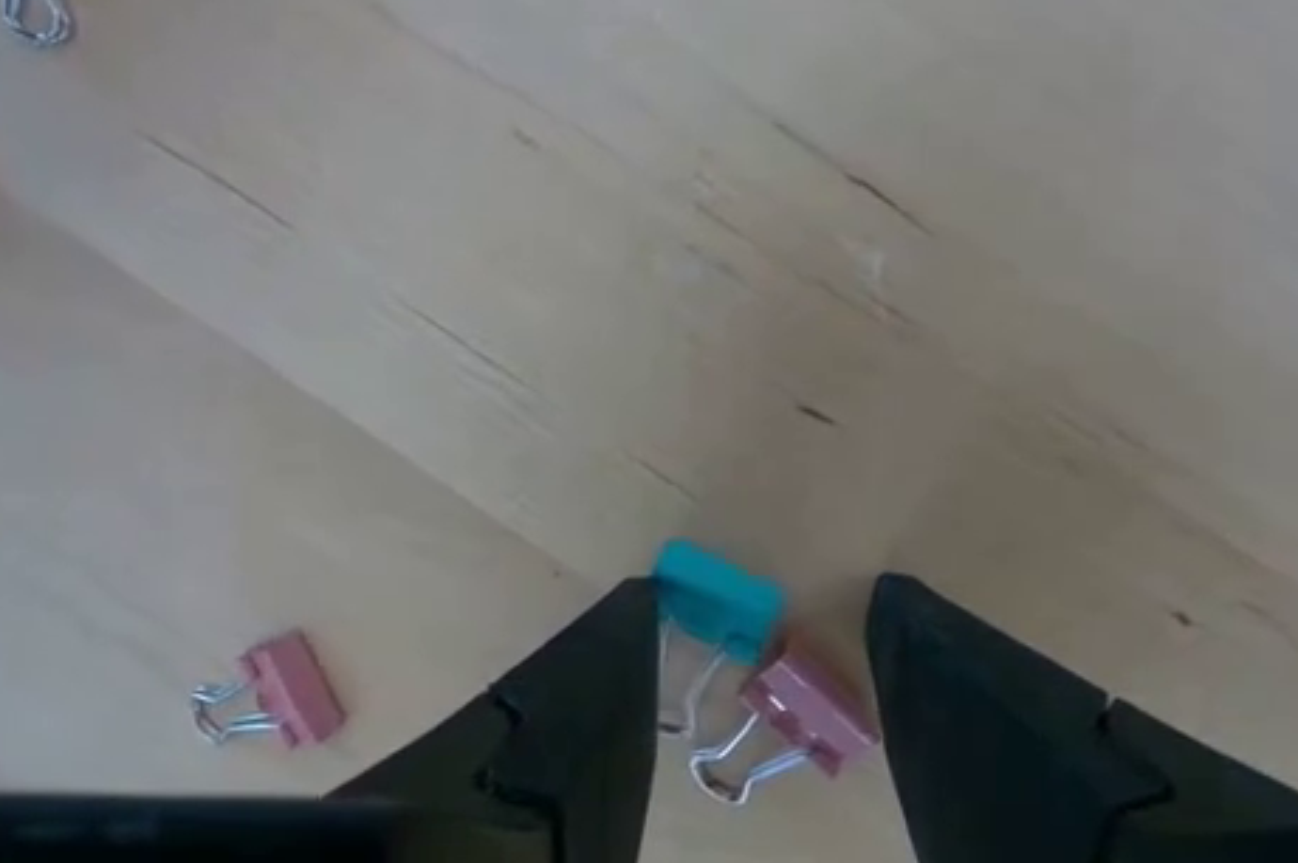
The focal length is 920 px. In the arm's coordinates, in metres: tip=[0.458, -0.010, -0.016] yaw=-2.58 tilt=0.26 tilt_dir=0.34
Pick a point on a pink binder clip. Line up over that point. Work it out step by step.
Pink binder clip: pixel (808, 712)
Going straight down, the gripper lands at: (772, 619)
Error right in the picture ≈ 0.006 m
Error up in the picture ≈ -0.003 m
Picture right, in the arm's axes = (cos(yaw), sin(yaw)) = (cos(-2.58), sin(-2.58)) = (-0.846, -0.533)
Picture up, in the arm's axes = (-sin(yaw), cos(yaw)) = (0.533, -0.846)
Move = error right × picture right + error up × picture up = 0.006 × (-0.846, -0.533) + (-0.003) × (0.533, -0.846) = (-0.007, -0.001) m
New position = tip + move = (0.458, -0.010) + (-0.007, -0.001) = (0.451, -0.011) m
Length of the move = √((-0.007)² + (-0.001)²) = 0.007 m
Lined up already (within 0.02 m)? 0.007 < 0.02, so yes
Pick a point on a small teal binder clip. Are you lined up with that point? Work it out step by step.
Small teal binder clip: pixel (718, 599)
Going straight down, the gripper lands at: (772, 619)
Error right in the picture ≈ -0.003 m
Error up in the picture ≈ 0.008 m
Picture right, in the arm's axes = (cos(yaw), sin(yaw)) = (cos(-2.58), sin(-2.58)) = (-0.846, -0.533)
Picture up, in the arm's axes = (-sin(yaw), cos(yaw)) = (0.533, -0.846)
Move = error right × picture right + error up × picture up = -0.003 × (-0.846, -0.533) + 0.008 × (0.533, -0.846) = (0.007, -0.005) m
New position = tip + move = (0.458, -0.010) + (0.007, -0.005) = (0.465, -0.015) m
Length of the move = √(0.007² + (-0.005)²) = 0.009 m
Lined up (within 0.02 m)? 0.009 < 0.02, so yes
